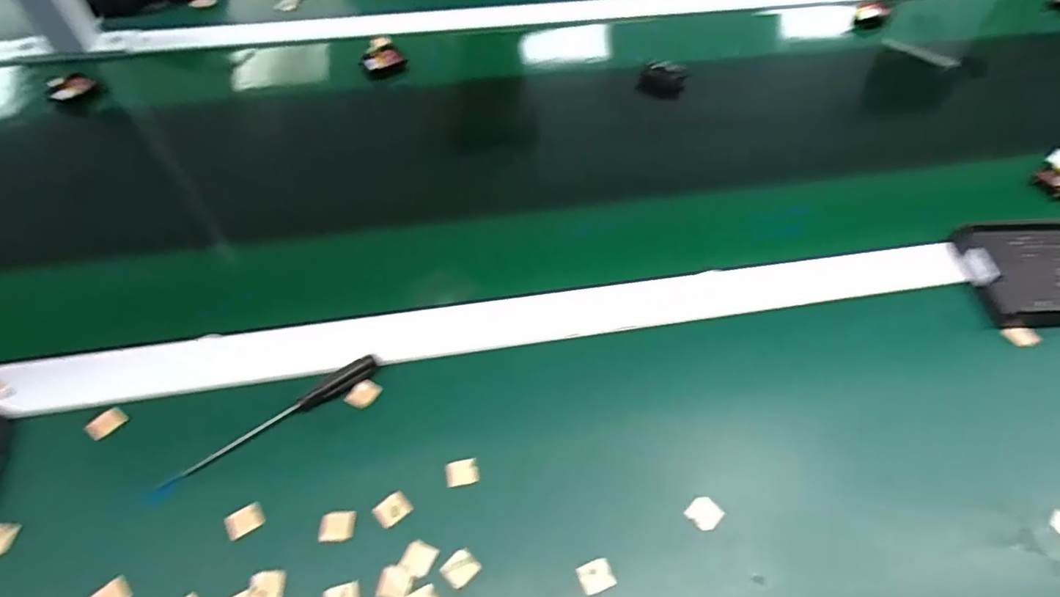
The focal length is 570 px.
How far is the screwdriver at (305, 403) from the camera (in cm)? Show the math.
Opposite edges: (163, 491), (373, 355)
Real span across the line of sight ≈ 16.4 cm
Span in the image = √((373 - 163)² + (491 - 355)²) = 250 px
Depth = focal length · real span / span in the image = 570 · 16.4 / 250 = 37.4 cm
